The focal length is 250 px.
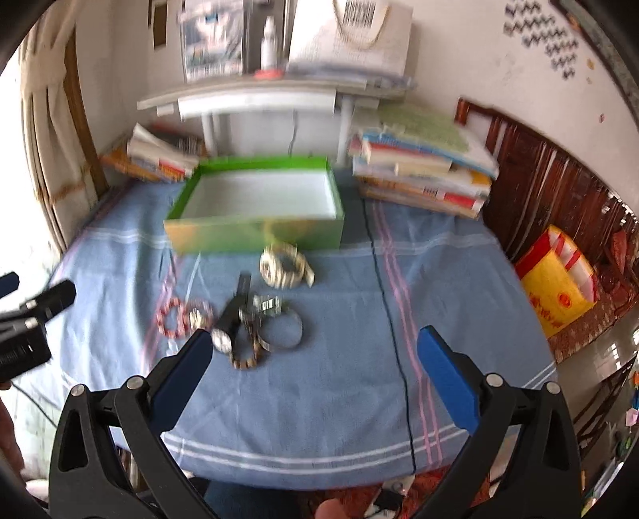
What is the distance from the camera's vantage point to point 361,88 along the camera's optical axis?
0.288 metres

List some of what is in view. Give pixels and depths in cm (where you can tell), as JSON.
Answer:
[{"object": "wooden bead bracelet", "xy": [248, 359]}, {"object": "black watch", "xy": [231, 319], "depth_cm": 27.4}, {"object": "yellow bag", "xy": [557, 288]}, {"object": "open green box", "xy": [255, 236], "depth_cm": 35.1}, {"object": "cream watch", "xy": [284, 265]}, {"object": "black cable", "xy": [385, 303]}]

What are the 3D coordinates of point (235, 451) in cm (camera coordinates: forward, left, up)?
(19.3, 8.7, -20.6)

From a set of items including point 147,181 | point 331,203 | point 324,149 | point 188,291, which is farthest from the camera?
point 324,149

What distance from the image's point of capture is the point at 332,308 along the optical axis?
12.90 inches

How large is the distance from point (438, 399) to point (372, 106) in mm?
428

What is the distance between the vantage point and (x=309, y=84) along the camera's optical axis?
0.286m

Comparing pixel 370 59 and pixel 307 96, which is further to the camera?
pixel 370 59

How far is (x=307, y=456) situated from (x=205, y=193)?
500 mm

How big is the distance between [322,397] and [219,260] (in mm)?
255

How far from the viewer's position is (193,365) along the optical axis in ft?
0.274

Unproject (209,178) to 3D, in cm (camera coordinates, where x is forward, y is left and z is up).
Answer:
(47.1, 22.8, 17.4)

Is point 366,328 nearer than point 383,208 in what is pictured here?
Yes

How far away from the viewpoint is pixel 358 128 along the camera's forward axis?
38.1cm

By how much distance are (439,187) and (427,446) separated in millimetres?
447

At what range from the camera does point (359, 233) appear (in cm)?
42.6

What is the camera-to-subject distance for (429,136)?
0.382 metres

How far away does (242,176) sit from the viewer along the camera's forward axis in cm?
48.2
